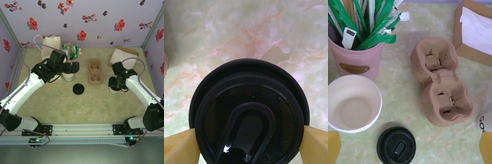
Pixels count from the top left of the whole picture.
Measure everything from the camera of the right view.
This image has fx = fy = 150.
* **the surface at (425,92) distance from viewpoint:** 13.4 inches
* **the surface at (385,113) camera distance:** 14.6 inches
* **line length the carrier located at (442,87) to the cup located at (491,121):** 5.9 inches
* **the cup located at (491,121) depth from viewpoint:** 14.3 inches
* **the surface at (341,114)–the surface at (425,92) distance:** 7.4 inches
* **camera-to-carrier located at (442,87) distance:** 13.9 inches
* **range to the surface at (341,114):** 12.3 inches
